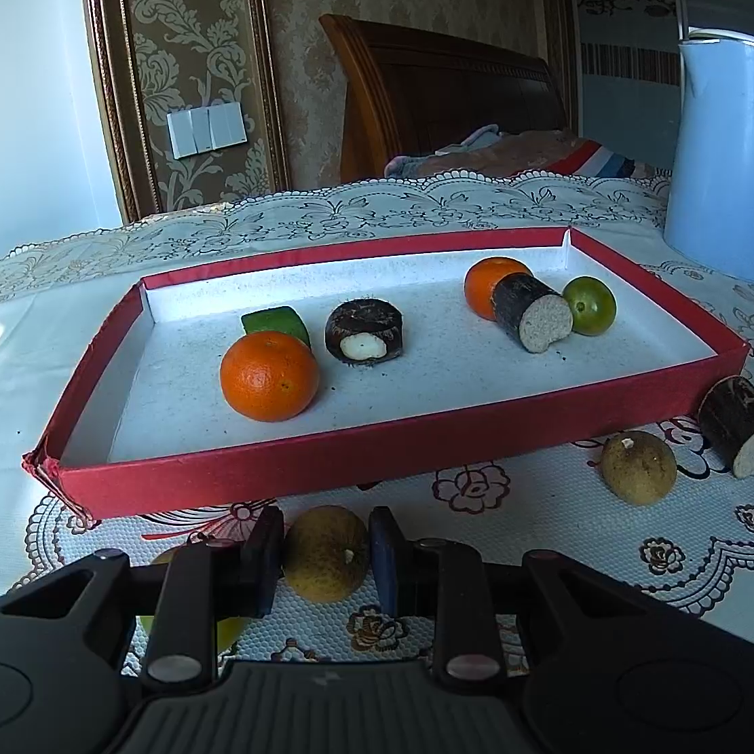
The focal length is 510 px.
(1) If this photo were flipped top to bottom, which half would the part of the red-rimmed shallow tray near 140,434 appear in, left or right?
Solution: Left.
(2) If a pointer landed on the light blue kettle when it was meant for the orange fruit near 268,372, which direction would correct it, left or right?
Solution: Left.
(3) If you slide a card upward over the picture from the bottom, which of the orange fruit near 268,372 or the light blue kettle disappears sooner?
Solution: The orange fruit.
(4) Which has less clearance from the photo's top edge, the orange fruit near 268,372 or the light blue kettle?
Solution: The light blue kettle.
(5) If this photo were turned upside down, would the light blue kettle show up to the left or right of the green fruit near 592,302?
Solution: Left.
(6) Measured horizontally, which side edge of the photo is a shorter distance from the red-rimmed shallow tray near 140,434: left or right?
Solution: Left.
